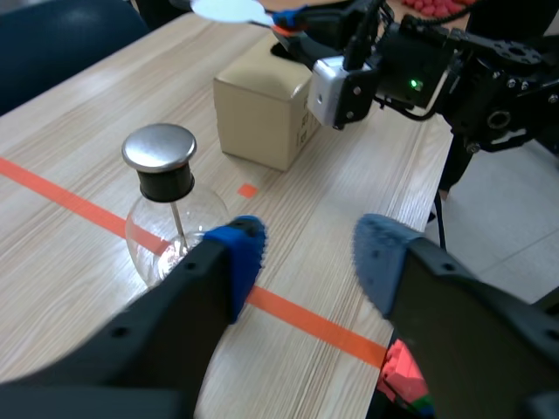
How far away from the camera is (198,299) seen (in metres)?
0.100

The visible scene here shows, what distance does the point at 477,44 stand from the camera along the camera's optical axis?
0.803 ft

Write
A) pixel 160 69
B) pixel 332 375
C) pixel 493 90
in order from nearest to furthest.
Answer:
1. pixel 493 90
2. pixel 332 375
3. pixel 160 69

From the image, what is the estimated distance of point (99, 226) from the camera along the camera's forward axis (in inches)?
14.53

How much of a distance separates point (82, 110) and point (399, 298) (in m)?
0.534

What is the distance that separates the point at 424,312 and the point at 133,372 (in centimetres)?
8.2

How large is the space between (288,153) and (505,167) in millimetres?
1591

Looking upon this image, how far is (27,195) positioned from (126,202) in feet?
0.378

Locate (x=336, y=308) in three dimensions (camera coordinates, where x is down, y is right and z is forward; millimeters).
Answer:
(87, 52, 323)

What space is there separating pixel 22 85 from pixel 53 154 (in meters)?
0.186

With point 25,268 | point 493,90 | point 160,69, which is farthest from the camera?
point 160,69

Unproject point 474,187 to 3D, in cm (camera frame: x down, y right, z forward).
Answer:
(-13.0, 85.3, 150.7)

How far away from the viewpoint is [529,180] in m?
1.554

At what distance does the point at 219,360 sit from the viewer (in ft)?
0.946

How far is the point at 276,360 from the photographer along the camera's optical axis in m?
0.291

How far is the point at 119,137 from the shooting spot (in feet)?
1.509

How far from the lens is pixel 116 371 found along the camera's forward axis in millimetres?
66

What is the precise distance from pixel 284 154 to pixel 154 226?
0.659ft

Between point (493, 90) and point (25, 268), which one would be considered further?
point (25, 268)

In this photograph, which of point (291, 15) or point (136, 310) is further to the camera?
point (291, 15)

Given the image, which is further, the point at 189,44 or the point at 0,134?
the point at 189,44

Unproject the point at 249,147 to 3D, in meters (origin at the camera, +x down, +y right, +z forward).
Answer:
(-0.086, -0.040, 0.428)

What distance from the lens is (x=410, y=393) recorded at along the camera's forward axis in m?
0.268
